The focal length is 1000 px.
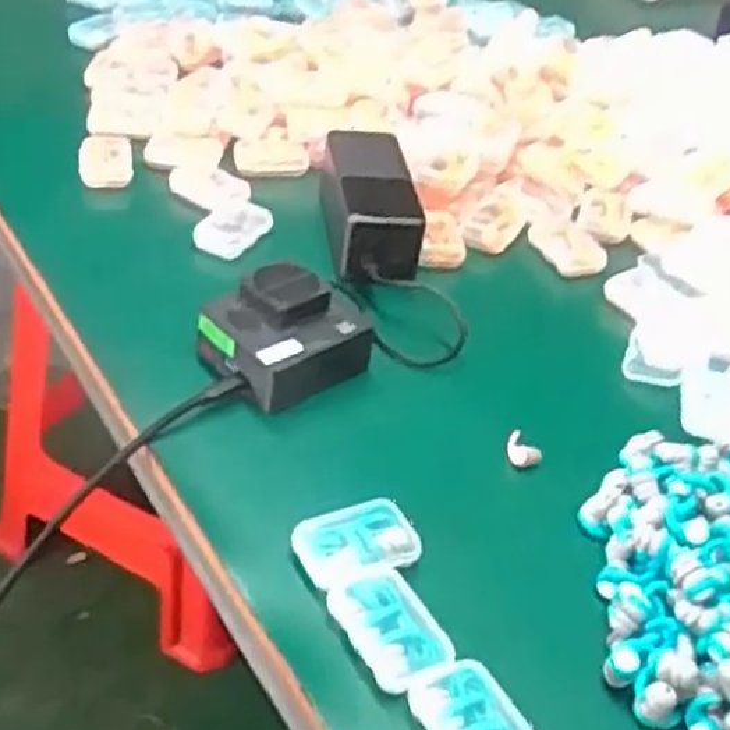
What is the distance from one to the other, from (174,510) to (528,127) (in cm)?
45.4

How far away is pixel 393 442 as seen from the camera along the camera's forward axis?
54.8cm

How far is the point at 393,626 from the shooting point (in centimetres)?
42.8

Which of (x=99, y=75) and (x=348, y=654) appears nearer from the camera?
(x=348, y=654)

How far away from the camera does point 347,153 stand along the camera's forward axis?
73.0cm

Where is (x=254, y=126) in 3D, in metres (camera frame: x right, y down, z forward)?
(-0.085, -0.182, 0.755)

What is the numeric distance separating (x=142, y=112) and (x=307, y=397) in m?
0.348

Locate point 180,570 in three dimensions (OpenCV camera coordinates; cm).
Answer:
(-22.9, 25.4, 122.7)

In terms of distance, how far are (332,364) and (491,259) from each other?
188mm

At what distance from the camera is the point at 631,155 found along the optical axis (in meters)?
0.780

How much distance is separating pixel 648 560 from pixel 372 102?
1.520 feet

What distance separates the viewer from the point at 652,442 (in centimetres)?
54.8

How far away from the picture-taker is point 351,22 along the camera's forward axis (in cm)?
90.3

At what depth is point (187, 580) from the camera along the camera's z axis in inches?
48.41

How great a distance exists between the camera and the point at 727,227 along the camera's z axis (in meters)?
0.725

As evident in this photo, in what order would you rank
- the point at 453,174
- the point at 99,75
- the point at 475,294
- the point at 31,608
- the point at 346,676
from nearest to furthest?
the point at 346,676, the point at 475,294, the point at 453,174, the point at 99,75, the point at 31,608

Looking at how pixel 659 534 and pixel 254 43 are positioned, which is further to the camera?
pixel 254 43

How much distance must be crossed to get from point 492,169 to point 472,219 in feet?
0.188

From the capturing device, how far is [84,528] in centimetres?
120.5

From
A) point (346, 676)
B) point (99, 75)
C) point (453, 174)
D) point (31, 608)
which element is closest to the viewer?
point (346, 676)

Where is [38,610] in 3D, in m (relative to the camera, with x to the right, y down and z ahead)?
(-0.416, 0.313, 1.250)

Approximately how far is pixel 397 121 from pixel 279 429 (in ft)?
1.187

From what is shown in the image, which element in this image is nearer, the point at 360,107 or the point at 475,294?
the point at 475,294
